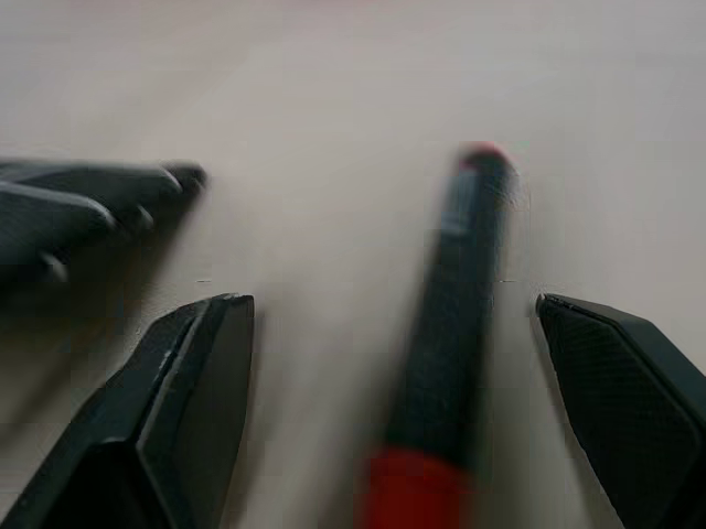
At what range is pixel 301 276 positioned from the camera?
0.111m

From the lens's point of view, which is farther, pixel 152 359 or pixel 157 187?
pixel 157 187

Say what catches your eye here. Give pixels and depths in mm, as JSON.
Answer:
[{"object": "red marker", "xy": [441, 342], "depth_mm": 87}]

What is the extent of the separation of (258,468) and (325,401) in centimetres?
1.8

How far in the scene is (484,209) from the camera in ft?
0.350

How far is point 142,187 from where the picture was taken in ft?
0.371

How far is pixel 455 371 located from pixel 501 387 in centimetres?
1.8

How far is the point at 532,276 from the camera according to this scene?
11.0 cm

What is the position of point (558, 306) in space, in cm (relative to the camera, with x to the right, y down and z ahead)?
(4.4, 0.9, 9.0)

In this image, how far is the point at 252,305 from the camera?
93 millimetres

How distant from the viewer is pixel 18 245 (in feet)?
0.283

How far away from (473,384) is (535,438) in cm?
1.9

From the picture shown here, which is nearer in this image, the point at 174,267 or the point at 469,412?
the point at 469,412

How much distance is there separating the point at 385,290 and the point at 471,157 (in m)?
0.044

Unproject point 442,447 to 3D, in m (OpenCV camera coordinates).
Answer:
(0.017, 0.033, 0.077)

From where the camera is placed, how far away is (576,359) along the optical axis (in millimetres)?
82

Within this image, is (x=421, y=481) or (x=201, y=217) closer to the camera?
(x=421, y=481)

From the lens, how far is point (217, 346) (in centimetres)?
7.3
